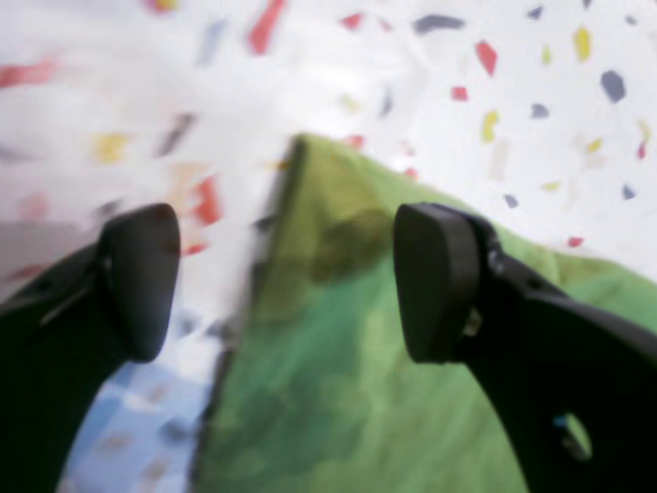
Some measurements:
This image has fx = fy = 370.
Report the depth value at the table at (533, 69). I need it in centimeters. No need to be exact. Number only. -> 15
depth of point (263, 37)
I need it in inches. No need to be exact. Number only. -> 5
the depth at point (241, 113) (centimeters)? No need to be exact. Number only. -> 12
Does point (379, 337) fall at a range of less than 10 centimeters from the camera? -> no
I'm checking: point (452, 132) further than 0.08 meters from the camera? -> yes
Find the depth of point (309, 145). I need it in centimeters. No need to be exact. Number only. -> 13
